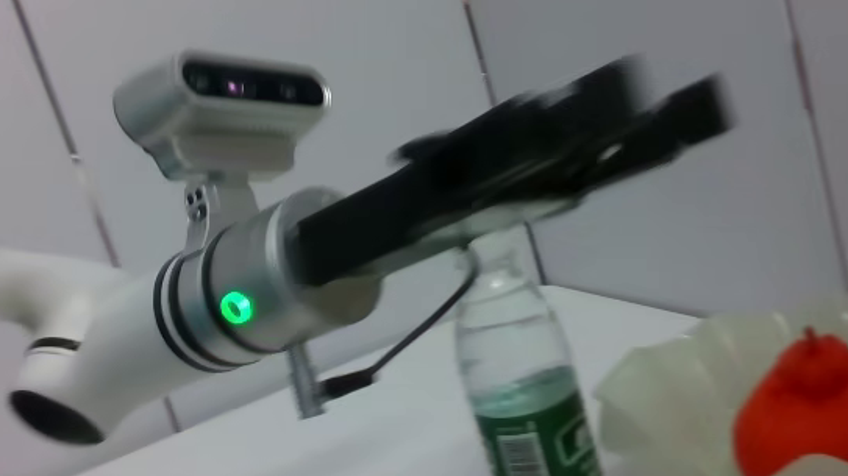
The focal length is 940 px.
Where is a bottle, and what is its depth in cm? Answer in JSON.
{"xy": [525, 406], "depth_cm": 48.4}
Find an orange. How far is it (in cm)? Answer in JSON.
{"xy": [811, 406], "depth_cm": 47.7}
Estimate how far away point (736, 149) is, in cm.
68.1
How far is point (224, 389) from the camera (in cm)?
90.9
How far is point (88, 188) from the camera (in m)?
0.843
